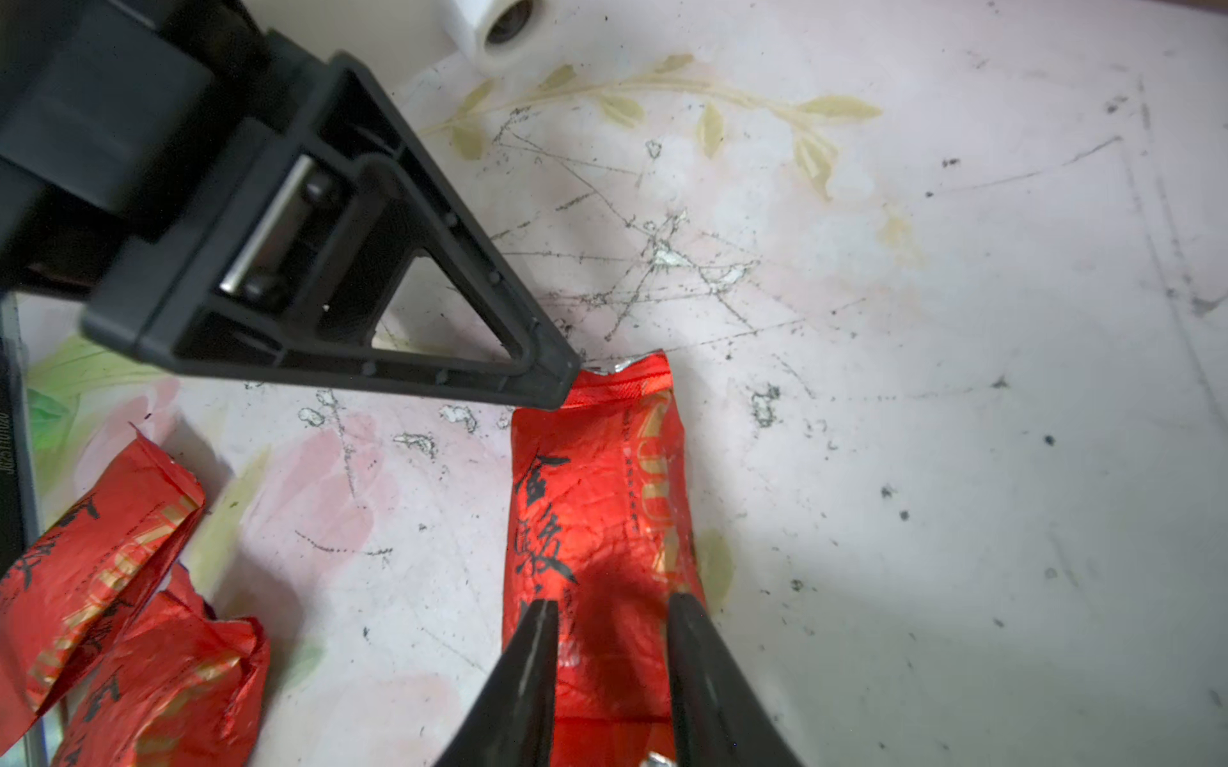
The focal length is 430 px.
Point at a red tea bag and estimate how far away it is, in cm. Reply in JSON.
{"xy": [598, 525], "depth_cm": 10.7}
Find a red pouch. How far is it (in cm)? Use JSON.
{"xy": [168, 709], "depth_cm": 12.6}
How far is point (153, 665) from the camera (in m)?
0.136
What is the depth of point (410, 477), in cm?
16.1
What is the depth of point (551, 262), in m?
0.175
